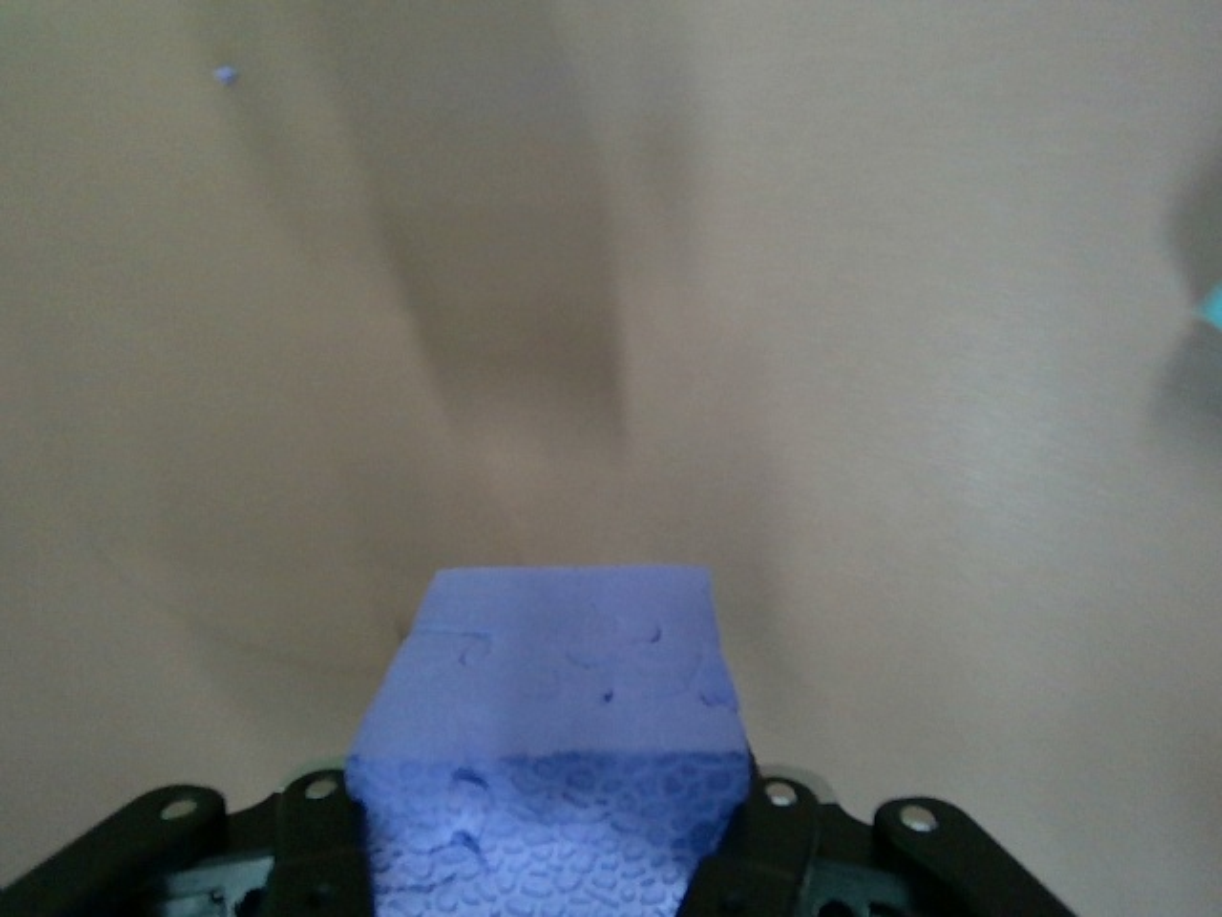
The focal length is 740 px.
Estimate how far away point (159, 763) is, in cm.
38.8
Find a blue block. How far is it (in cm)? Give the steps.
Location: (548, 763)
Opposite edges: (356, 742), (745, 742)
Apparent size = 745 - 356 = 389 px
Real size ≈ 5.7 cm
Distance = focal length * real size / apparent size = 740 * 5.7 / 389 = 10.8 cm
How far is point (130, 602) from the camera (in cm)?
34.1
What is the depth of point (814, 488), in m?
0.257
